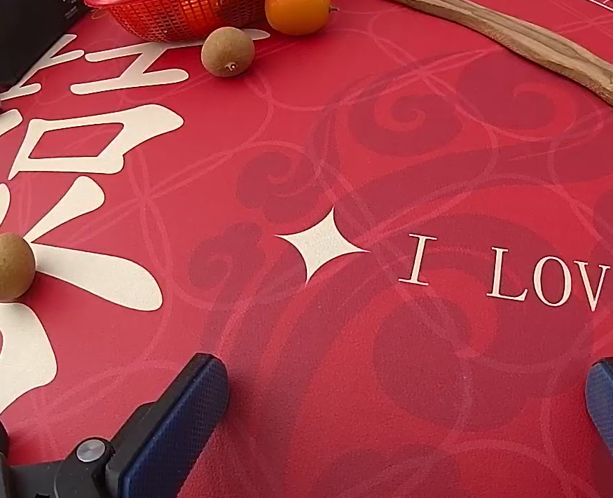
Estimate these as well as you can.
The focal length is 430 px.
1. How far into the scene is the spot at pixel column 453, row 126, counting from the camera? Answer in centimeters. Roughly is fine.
16
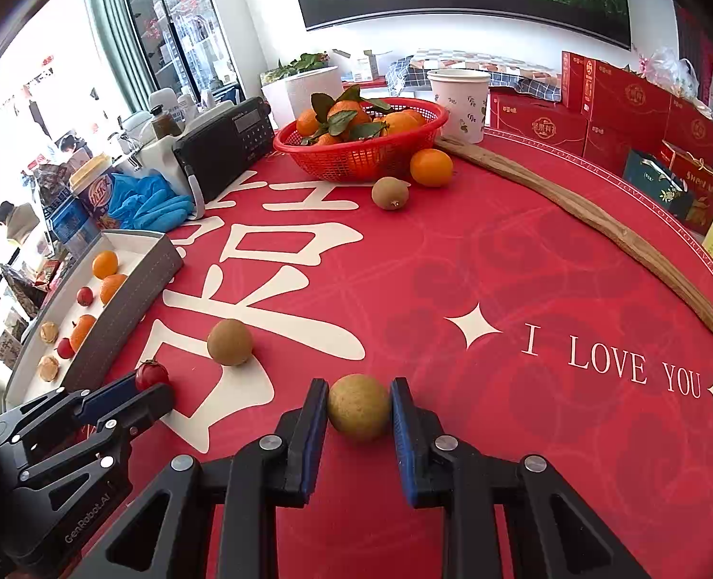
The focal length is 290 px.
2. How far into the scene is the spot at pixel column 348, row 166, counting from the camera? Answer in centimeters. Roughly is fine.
23
